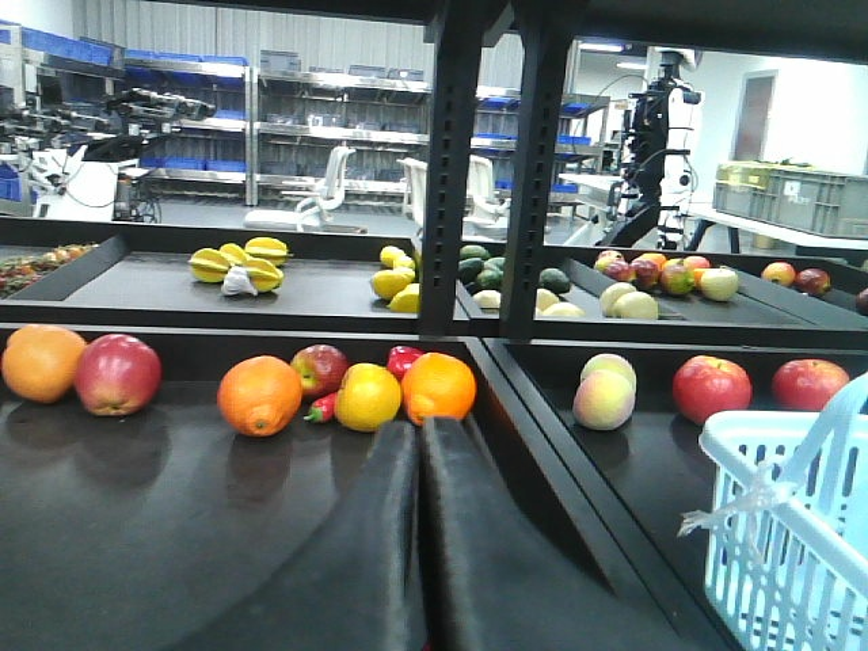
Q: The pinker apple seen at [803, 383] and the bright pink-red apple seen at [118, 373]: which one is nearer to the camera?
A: The bright pink-red apple
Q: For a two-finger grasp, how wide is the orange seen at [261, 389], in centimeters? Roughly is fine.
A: 9 cm
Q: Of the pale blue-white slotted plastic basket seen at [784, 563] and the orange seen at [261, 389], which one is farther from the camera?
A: The orange
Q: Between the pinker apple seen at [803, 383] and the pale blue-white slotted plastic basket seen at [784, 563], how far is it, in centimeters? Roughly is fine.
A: 56 cm
